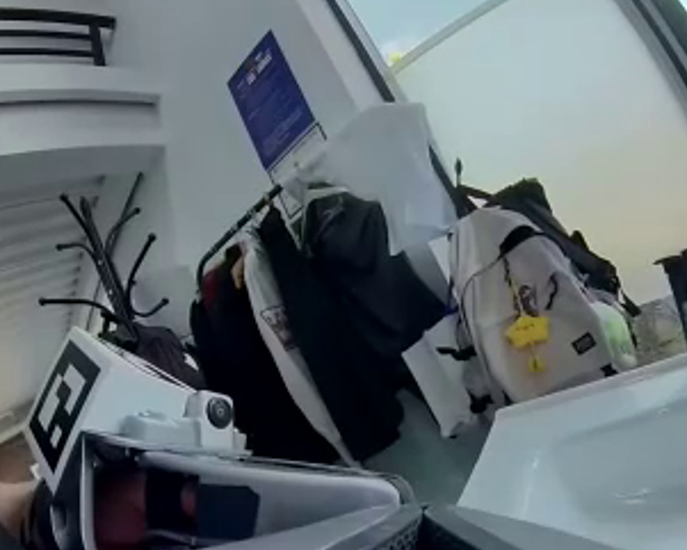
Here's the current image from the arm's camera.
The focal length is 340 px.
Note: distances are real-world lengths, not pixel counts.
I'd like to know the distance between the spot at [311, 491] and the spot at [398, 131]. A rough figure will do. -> 880 millimeters
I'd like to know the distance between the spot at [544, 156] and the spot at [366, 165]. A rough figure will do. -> 646 millimeters
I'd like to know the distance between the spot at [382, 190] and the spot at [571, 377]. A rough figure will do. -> 631 millimeters
